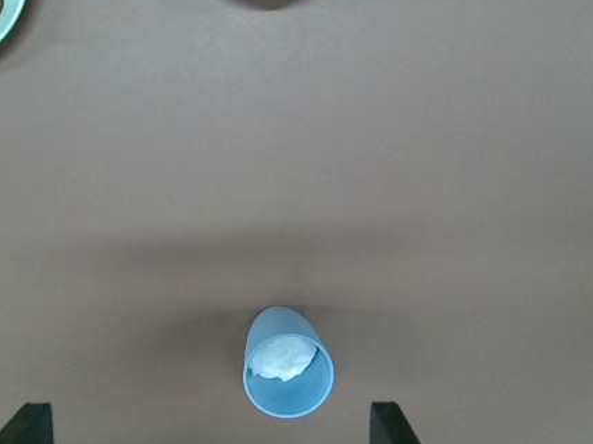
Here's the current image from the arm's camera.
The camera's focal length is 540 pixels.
Estimate how far from the lens point (414,368) is. I need it in m. No need to be exact.
Answer: 0.60 m
I'm trying to tell which is farther from the camera, point (533,326) or point (245,57).
Answer: point (533,326)
camera to point (192,403) distance pls
I need it in m. No need to be exact.
Answer: 0.58 m
At what distance from the camera does point (245,225) appear? I need it in m. No need to be exact.
Answer: 0.55 m
I want to know how far point (472,348) is from the camera. I need it in m. No need to be exact.
Answer: 0.60 m
What depth does the camera see point (342,176) at? I need it in m. No need to be exact.
Answer: 0.55 m
Kindly provide the distance between point (342,176) and point (414,368). I need it in m. No need to be exact.
Answer: 0.22 m
